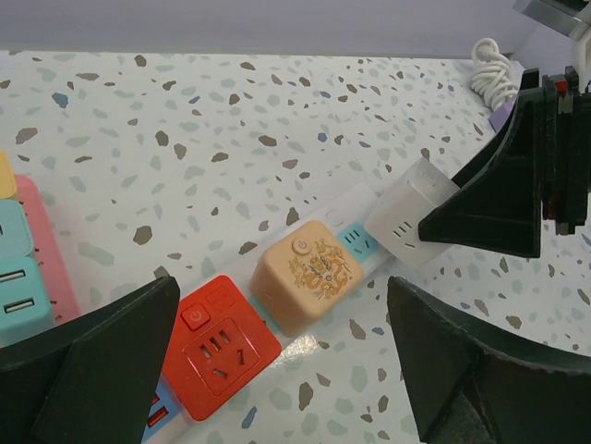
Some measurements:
### If the wrist rolled 180 degrees so the camera is upside down, would the pink block at (65, 302) show up to the right or left of the red cube socket?
right

### Sweeping the pink block at (65, 302) closer to the white socket adapter: fingers go on which side of the pink block at (65, 302), right or left, in the camera view?
left

### To drop the white socket adapter out of the shot soonest, which way should the camera pan, right or left?
left

### Suppose the gripper picks items starting from the bottom of the frame and working up. Which of the red cube socket or the beige cube at (305, 275) does it pick second?
the beige cube

